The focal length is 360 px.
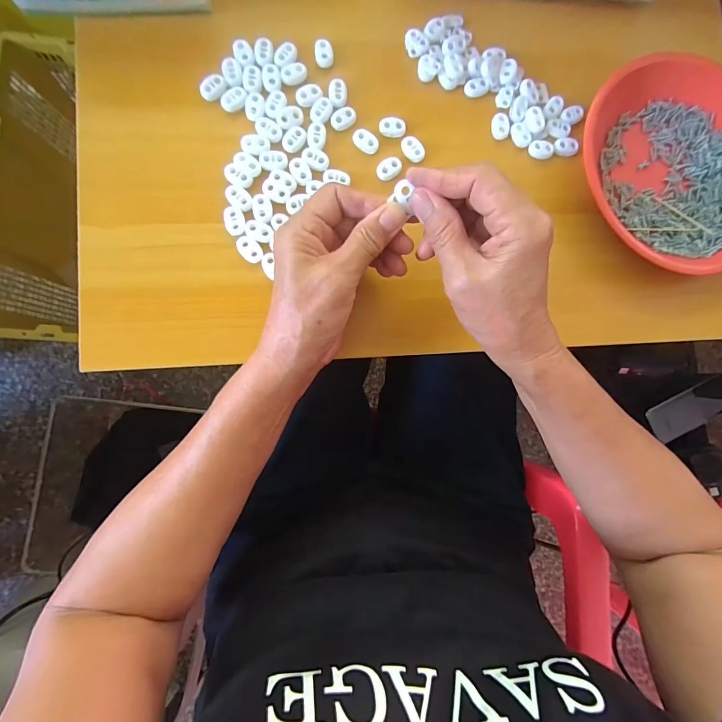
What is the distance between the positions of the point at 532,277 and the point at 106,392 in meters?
0.850

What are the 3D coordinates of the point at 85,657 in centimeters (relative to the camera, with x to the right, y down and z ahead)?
(-15.4, 16.6, 19.9)

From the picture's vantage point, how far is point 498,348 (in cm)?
22.9

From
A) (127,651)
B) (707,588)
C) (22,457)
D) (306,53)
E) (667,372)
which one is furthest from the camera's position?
(22,457)

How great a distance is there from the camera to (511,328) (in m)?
0.216

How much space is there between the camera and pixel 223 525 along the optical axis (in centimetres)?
26.2

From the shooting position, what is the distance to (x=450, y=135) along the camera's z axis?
0.316 metres

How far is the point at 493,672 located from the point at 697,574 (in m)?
0.159

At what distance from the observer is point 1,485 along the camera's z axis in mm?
714

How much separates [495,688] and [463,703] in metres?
0.019

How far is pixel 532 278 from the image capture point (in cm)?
20.4

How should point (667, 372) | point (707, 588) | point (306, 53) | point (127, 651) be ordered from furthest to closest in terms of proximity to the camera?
point (667, 372) → point (306, 53) → point (707, 588) → point (127, 651)

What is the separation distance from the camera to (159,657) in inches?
8.43

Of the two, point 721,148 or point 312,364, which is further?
point 721,148

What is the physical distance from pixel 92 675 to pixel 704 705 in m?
0.333

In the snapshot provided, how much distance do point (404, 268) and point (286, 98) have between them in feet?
0.593

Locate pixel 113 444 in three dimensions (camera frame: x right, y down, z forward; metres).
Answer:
(-0.513, 0.174, 0.740)

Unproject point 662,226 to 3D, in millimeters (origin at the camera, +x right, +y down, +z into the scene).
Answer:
(273, -122, 322)

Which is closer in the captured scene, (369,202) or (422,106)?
(369,202)

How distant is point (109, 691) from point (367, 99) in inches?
17.34

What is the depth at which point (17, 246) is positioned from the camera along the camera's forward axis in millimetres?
576

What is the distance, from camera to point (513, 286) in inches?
8.09
